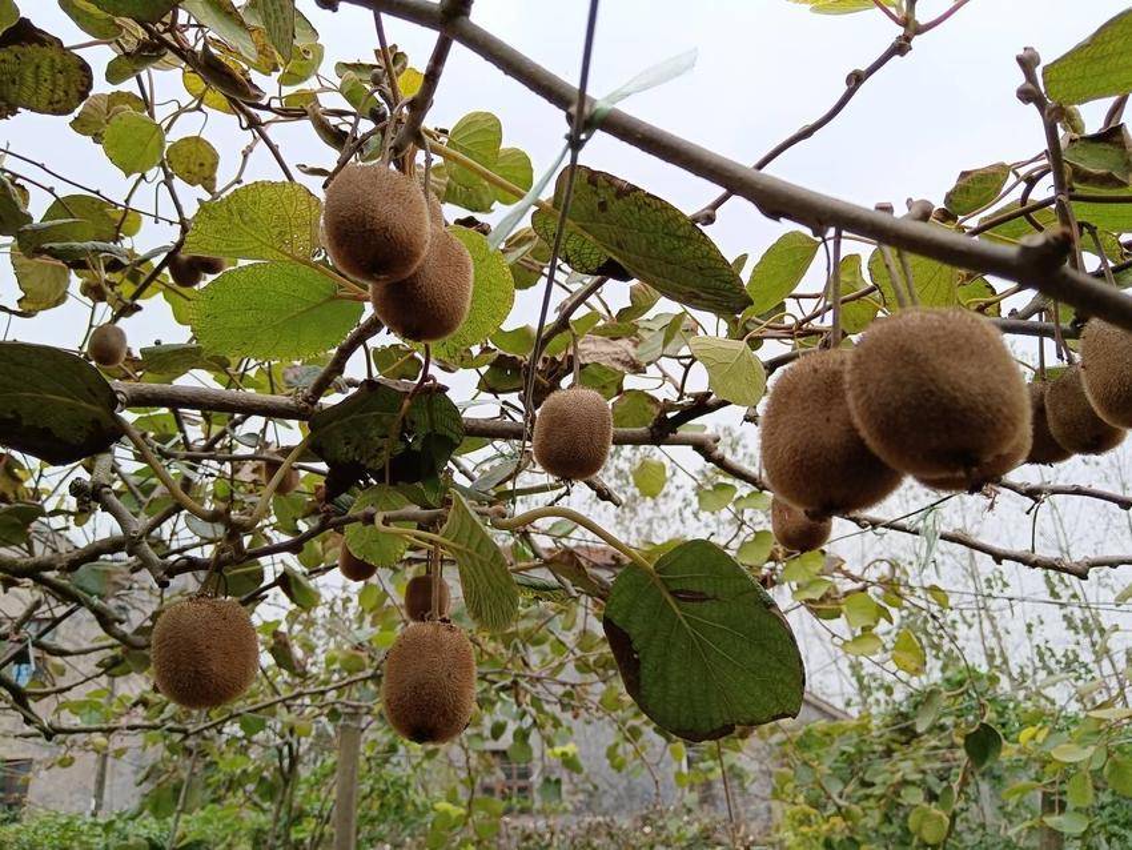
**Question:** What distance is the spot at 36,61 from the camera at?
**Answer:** Estimated at 68.0 cm.

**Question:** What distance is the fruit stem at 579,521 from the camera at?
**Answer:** Estimated at 53.5 cm.

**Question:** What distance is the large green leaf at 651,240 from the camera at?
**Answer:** Estimated at 45.2 cm.

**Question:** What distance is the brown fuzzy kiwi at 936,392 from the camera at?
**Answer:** Estimated at 36.8 cm.

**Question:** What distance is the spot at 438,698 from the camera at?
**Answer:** Estimated at 56.6 cm.

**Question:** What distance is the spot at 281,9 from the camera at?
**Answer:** Estimated at 53.0 cm.

